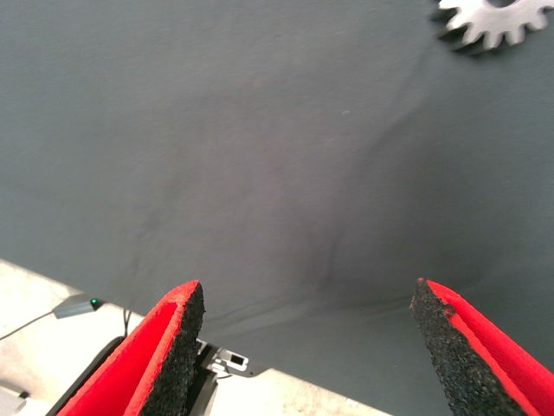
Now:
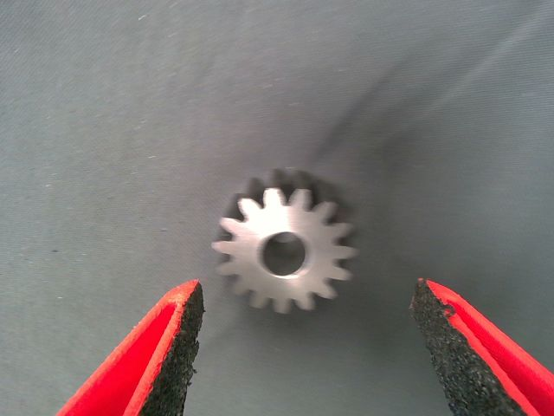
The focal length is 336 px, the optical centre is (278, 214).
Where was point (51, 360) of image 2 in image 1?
[250, 146]
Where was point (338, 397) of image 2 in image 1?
[499, 193]
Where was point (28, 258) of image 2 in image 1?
[250, 46]
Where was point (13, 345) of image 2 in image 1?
[223, 131]
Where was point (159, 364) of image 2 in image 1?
on the gripper
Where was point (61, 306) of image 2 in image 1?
[267, 92]
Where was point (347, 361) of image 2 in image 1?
[514, 153]
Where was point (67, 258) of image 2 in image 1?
[281, 45]
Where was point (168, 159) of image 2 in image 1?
out of view
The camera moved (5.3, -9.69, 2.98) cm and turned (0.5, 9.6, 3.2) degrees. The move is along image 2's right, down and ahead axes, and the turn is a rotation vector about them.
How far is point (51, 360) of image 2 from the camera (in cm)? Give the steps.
In image 1: (250, 146)
Lens distortion: small
Corrected for the turn = (250, 146) rotated by (-0.5, -9.6, -3.2) degrees = (188, 150)
Parallax in y = 150 - 360 = -210 px
Pixels from centre = 150 - 214 = -64 px
Depth = (focal length * move down - pixels from centre * move ahead) / parallax = (336 * (-9.69) - (-64) * 2.98) / (-210) = (-3255.84 - (-190.72)) / (-210) = -3065.12 / (-210) = 14.6 cm
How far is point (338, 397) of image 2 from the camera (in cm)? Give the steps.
In image 1: (499, 193)
Lens distortion: small
Corrected for the turn = (499, 193) rotated by (-0.5, -9.6, -3.2) degrees = (424, 188)
Parallax in y = 188 - 397 = -209 px
Pixels from centre = 188 - 214 = -26 px
Depth = (focal length * move down - pixels from centre * move ahead) / parallax = (336 * (-9.69) - (-26) * 2.98) / (-209) = (-3255.84 - (-77.48)) / (-209) = -3178.36 / (-209) = 15.2 cm
